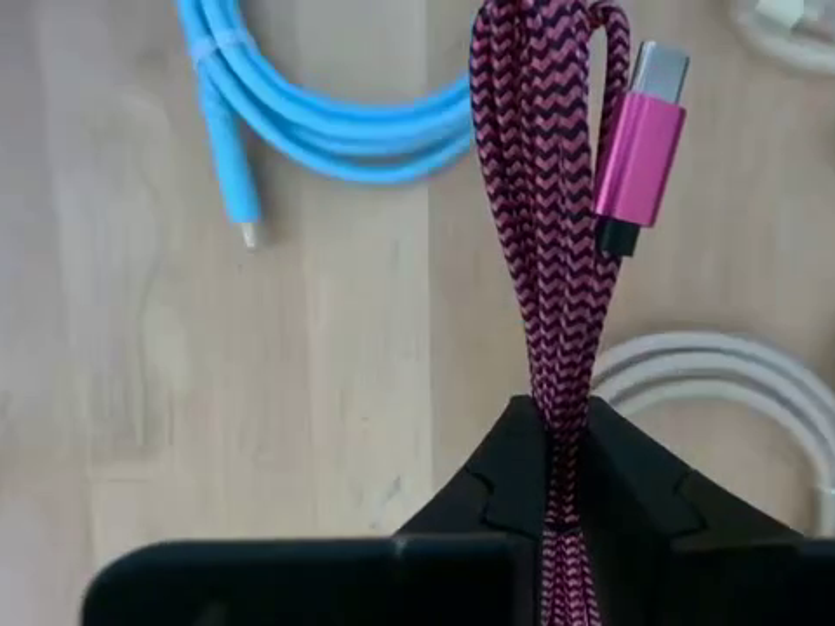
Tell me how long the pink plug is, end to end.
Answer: 32 millimeters
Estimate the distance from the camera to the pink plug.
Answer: 84 millimeters
